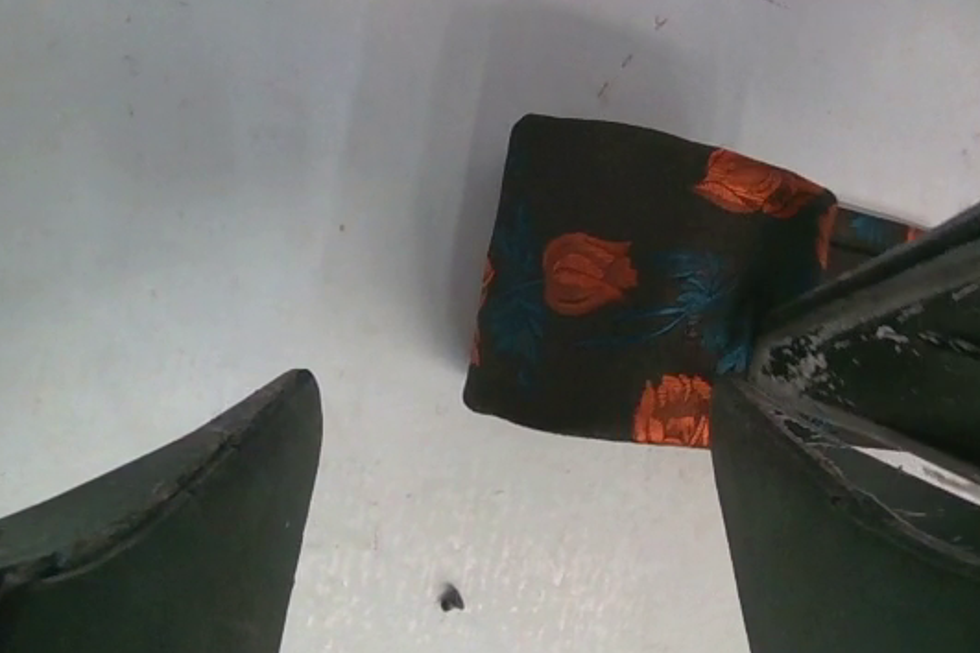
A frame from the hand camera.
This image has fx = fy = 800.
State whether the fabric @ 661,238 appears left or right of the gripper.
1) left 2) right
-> 2
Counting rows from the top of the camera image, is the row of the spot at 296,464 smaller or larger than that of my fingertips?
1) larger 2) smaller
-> 1
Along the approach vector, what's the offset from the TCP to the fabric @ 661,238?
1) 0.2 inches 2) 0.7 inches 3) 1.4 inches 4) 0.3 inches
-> 3
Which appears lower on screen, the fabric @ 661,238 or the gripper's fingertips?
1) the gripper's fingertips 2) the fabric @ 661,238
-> 1
